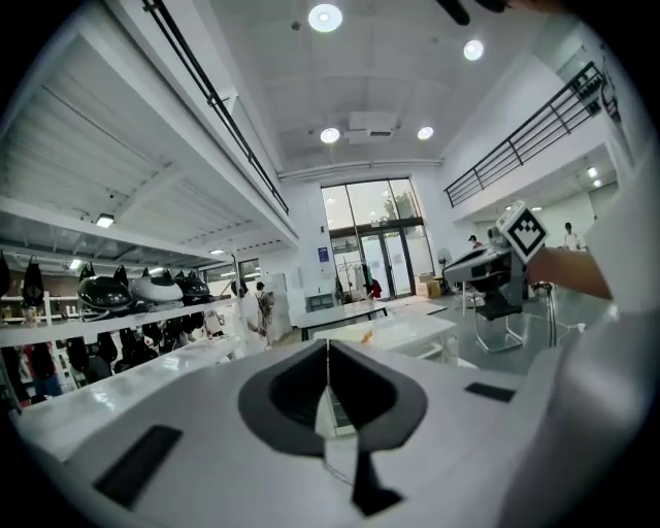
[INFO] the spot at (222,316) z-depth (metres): 4.20
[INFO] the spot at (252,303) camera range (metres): 2.14
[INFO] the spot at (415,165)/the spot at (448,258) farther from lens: spot at (415,165)
